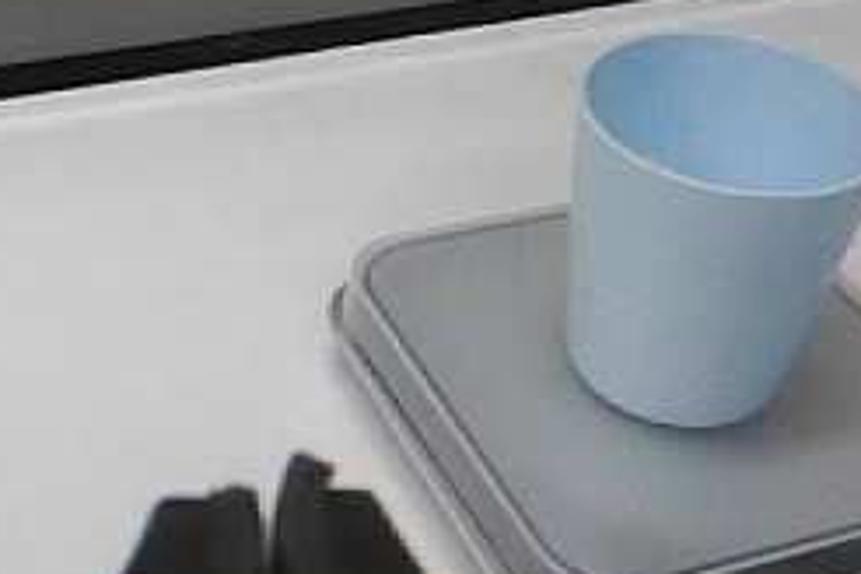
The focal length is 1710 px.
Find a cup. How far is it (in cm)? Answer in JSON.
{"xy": [729, 155], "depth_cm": 45.9}
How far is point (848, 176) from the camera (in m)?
0.42
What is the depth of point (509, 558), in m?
0.42
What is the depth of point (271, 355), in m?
0.52
